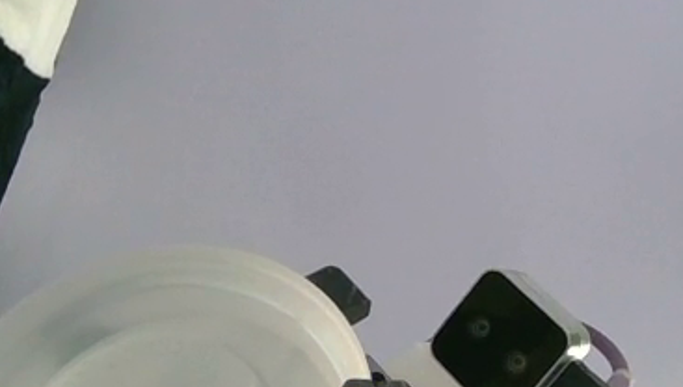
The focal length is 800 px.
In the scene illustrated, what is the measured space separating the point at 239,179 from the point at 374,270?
162 millimetres

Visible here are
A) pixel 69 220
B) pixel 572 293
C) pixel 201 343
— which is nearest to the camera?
pixel 201 343

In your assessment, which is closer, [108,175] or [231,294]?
[231,294]

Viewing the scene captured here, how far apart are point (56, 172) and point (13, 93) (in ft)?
0.778

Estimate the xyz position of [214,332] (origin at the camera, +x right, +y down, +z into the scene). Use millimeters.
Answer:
(-26, 29, 165)

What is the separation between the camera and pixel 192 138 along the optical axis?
77.4cm

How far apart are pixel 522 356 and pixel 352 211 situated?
533 millimetres

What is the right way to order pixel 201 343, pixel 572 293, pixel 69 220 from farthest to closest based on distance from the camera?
pixel 572 293 → pixel 69 220 → pixel 201 343

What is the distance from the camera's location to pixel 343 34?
0.793 meters

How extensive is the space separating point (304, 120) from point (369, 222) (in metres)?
0.119

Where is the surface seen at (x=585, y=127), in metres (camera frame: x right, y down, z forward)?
(0.256, -0.068, 0.834)

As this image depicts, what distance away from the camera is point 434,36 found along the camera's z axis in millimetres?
807

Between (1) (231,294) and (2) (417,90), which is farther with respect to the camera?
(2) (417,90)

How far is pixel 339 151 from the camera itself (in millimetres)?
796

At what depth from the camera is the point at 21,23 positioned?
0.517 m

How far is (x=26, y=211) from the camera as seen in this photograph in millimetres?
753

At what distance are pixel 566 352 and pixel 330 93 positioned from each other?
1.827 ft

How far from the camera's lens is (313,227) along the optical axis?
795 millimetres

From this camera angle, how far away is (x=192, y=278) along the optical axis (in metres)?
0.169

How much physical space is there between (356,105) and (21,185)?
1.052ft

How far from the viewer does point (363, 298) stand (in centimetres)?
27.8

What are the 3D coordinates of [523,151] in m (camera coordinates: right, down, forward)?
(0.189, -0.042, 0.825)
